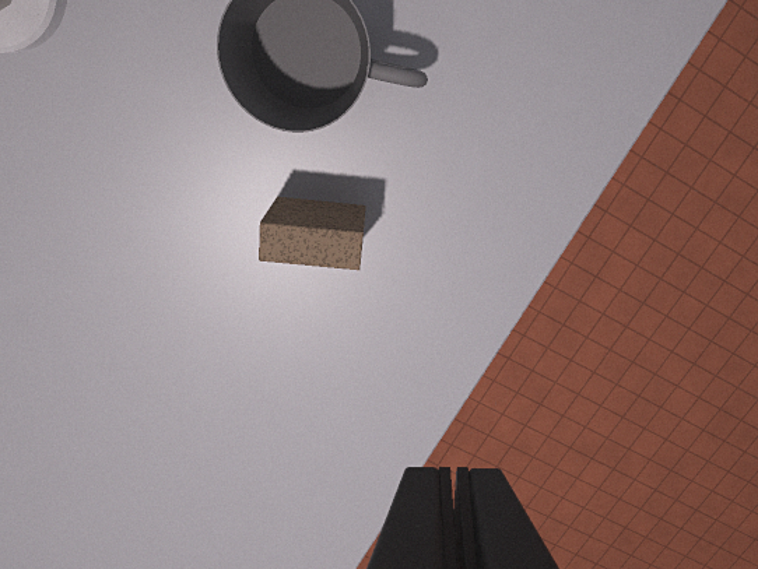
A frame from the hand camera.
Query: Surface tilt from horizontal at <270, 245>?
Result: 0 deg
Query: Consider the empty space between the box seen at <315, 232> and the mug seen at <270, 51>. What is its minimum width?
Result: 6 centimetres
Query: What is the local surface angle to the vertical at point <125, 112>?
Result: 90 deg
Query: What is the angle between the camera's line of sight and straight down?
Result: 18 deg
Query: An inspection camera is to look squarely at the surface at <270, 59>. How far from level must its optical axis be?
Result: 90 deg
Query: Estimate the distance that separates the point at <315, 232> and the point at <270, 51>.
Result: 14 centimetres
